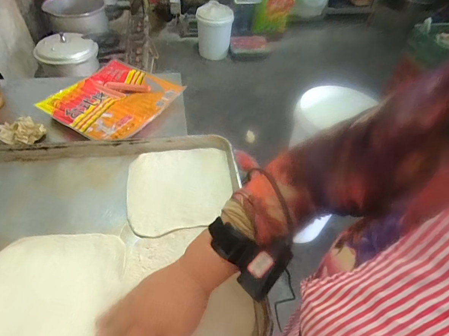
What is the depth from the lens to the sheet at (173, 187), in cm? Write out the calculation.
Edge pixels: (126, 191), (233, 191)
Physical size parallel to the image plane: about 20.2 cm
Size in the image = 233 - 126 = 107 px
Focal length: about 300 px
Depth = focal length * physical size / size in the image = 300 * 20.2 / 107 = 56.6 cm
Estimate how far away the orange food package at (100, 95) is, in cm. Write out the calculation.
Edge pixels: (35, 105), (185, 86)
Physical size parallel to the image plane: about 40.7 cm
Size in the image = sqrt((185 - 35)^2 + (105 - 86)^2) = 151 px
Depth = focal length * physical size / size in the image = 300 * 40.7 / 151 = 80.9 cm
